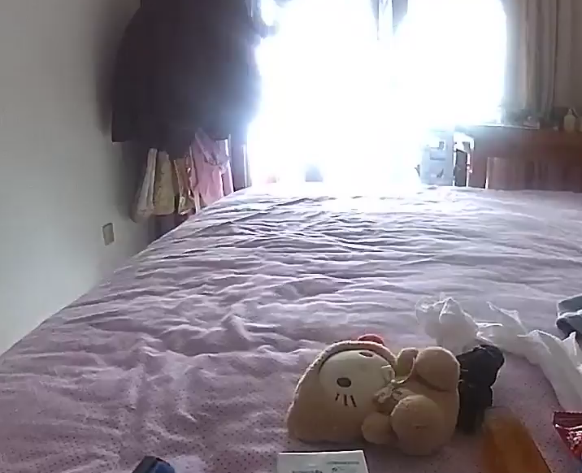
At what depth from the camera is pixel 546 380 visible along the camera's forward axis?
0.384 m

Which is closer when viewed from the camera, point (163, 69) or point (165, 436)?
point (165, 436)

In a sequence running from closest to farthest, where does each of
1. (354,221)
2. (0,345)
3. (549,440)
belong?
1. (549,440)
2. (354,221)
3. (0,345)

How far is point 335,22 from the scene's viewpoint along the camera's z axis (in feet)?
9.274

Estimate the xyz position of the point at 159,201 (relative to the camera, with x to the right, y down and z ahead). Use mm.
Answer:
(-620, -174, 2303)

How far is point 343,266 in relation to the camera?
761mm

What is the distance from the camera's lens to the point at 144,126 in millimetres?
2153

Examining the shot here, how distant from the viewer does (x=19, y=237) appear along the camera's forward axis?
1.559m

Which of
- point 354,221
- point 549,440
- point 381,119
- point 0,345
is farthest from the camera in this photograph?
point 381,119

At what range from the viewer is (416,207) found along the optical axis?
122.3cm

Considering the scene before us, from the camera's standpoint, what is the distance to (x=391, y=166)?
9.089 ft

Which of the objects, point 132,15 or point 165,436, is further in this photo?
point 132,15

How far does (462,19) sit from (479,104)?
0.520 meters

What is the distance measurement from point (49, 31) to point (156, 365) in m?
1.676

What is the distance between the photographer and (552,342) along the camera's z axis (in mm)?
383

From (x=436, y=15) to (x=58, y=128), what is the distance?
2.045m

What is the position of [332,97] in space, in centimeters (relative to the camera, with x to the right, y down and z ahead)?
(22.1, -83.0, 290.4)

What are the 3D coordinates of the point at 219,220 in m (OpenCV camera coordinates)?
(-0.166, -0.039, 1.147)

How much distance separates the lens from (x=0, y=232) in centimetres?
146.2

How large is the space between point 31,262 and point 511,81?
7.772 ft

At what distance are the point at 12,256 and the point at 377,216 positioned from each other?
122.7cm

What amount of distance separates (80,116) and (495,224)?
1.663m

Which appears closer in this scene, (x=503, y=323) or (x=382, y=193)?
(x=503, y=323)
